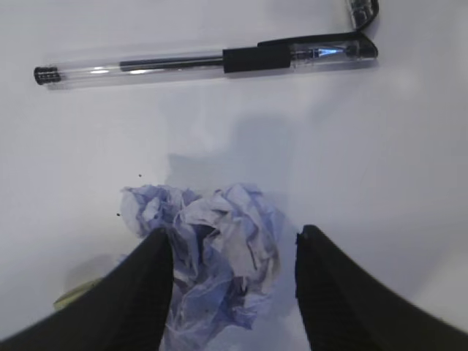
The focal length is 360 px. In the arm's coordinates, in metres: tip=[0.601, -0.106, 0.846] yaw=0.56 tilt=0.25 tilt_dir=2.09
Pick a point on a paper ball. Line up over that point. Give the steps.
Paper ball: at (212, 256)
Going straight down, the gripper lands at: (232, 237)
Offset right in the picture ≈ -0.007 m
Offset up in the picture ≈ -0.013 m
Picture right, in the arm's axes = (cos(yaw), sin(yaw)) = (cos(0.56), sin(0.56)) = (0.847, 0.531)
Picture up, in the arm's axes = (-sin(yaw), cos(yaw)) = (-0.531, 0.847)
Move = offset right × picture right + offset up × picture up = -0.007 × (0.847, 0.531) + (-0.013) × (-0.531, 0.847) = (0.001, -0.015) m
New position = tip + move = (0.601, -0.106) + (0.001, -0.015) = (0.602, -0.121) m
Length of the move = √(0.001² + (-0.015)²) = 0.015 m
Already lined up (within 0.02 m)? 0.015 < 0.02, so yes
